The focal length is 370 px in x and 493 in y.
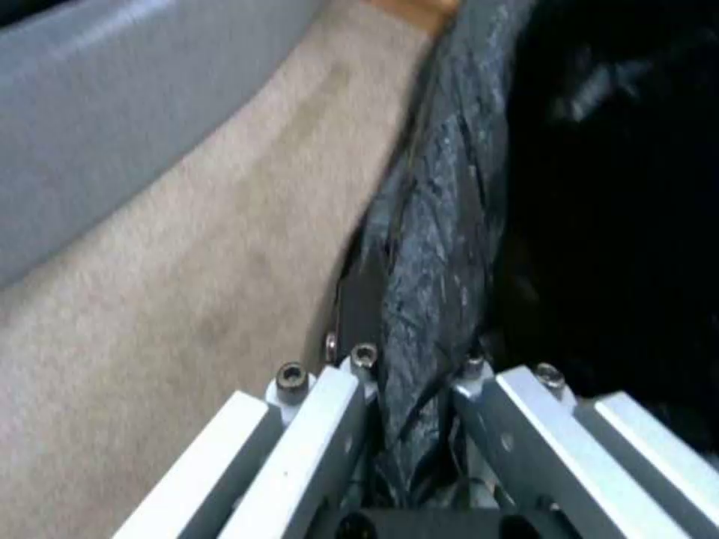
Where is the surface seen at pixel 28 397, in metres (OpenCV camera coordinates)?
(-0.350, 0.103, 0.381)

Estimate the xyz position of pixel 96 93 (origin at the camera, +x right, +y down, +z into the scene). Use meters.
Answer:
(-0.301, -0.148, 0.414)

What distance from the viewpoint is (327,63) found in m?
0.727

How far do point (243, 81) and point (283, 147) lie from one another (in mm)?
108

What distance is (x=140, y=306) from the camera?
1.458ft

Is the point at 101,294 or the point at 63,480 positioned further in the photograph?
the point at 101,294

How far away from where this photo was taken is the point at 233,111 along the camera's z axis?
0.615 meters

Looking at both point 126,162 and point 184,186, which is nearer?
point 126,162

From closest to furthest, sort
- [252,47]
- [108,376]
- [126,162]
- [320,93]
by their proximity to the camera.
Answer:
[108,376] → [126,162] → [252,47] → [320,93]

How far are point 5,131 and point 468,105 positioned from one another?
0.464 m

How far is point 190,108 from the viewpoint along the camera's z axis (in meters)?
0.533

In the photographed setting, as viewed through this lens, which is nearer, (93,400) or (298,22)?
(93,400)

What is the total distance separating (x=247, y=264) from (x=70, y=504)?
26.1cm

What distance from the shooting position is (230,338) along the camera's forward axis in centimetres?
44.5

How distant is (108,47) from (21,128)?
0.108 meters

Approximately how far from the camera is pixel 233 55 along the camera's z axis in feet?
1.845

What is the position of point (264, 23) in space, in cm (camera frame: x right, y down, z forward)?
(-15.8, -30.1, 60.0)

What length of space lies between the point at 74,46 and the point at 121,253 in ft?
0.609

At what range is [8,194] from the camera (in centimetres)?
38.4

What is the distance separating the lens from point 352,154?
0.620m

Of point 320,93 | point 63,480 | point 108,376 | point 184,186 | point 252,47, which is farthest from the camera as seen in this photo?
point 320,93

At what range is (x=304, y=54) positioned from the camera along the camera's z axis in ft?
2.389

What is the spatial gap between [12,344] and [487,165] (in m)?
0.524
